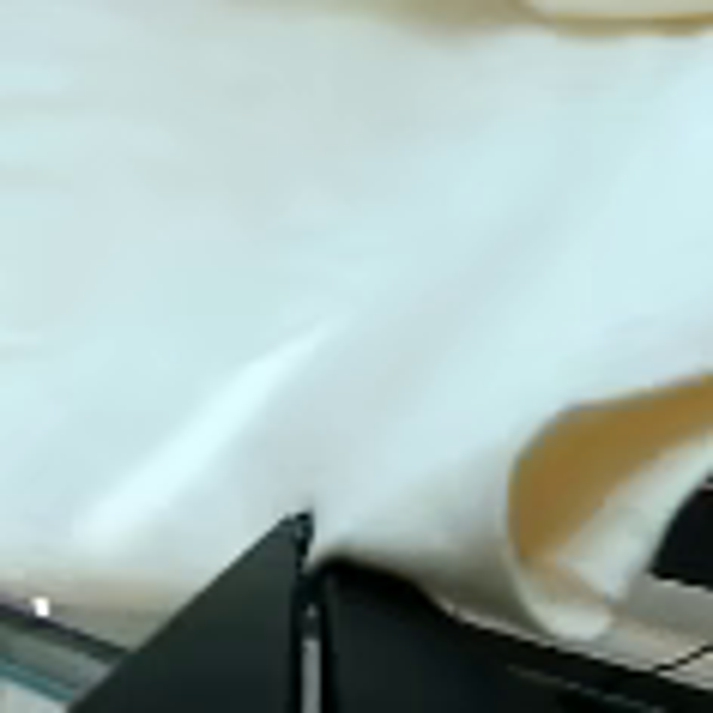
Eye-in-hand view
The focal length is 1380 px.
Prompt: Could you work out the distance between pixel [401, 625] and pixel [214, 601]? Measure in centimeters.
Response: 1.9 cm.

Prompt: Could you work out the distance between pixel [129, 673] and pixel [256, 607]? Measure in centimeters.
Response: 1.9 cm.

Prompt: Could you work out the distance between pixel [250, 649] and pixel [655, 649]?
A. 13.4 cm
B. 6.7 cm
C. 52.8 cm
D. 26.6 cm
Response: D

